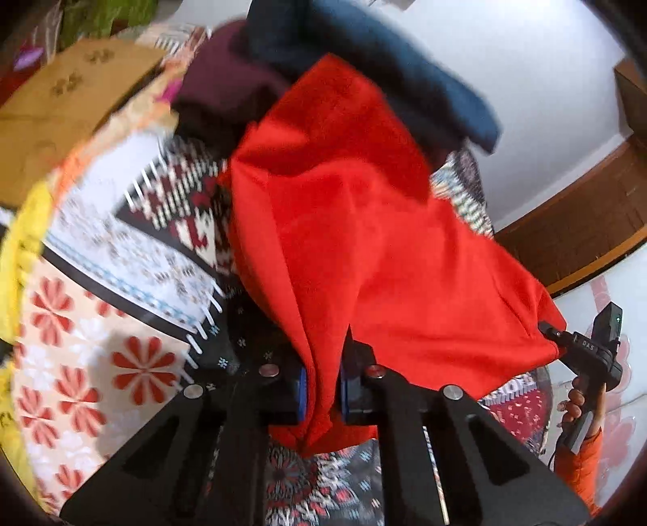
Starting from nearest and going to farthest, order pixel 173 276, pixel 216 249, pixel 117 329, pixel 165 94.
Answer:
pixel 117 329
pixel 173 276
pixel 216 249
pixel 165 94

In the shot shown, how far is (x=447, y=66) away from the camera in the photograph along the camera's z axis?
0.897 metres

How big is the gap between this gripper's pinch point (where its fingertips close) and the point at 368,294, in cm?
5.2

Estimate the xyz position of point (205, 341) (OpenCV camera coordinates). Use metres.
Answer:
(-0.071, 0.048, 0.131)

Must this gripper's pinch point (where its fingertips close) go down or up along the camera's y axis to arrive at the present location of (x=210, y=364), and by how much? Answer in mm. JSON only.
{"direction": "down", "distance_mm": 27}

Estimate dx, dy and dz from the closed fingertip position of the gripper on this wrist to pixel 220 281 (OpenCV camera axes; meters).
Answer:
(-0.066, -0.023, 0.019)

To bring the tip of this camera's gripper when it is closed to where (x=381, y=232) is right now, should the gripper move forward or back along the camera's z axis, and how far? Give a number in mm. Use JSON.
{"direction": "forward", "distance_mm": 68}

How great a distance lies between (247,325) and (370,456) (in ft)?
0.415

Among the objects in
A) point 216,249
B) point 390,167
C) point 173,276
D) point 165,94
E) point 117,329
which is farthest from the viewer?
point 165,94

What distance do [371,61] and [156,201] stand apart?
17.3cm

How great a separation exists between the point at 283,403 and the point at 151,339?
3.62 inches

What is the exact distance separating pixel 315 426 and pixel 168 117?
327mm

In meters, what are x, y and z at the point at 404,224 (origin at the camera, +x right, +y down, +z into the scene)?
(0.073, -0.034, 0.217)

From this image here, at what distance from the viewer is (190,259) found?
5.37 inches

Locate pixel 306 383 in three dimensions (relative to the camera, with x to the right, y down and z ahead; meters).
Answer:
(-0.006, 0.043, 0.080)

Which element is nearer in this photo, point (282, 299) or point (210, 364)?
point (282, 299)

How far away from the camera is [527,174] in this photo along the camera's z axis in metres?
1.385

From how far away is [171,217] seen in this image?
5.32 inches

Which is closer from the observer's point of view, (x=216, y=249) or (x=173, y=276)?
(x=173, y=276)

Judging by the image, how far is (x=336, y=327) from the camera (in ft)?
0.313

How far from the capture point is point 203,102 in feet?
0.392

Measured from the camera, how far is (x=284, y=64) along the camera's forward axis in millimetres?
129

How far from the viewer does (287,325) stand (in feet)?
0.300

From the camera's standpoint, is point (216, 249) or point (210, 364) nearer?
point (210, 364)

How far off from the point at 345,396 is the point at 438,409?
0.031m

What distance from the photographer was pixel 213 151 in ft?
0.577

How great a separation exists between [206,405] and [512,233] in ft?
7.899
